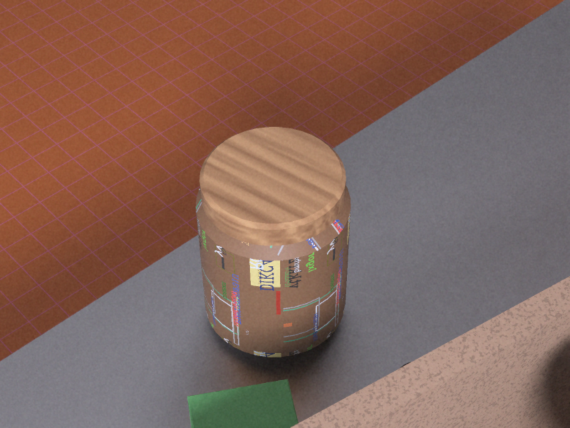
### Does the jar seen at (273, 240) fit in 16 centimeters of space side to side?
yes

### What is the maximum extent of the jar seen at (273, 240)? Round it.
12 centimeters

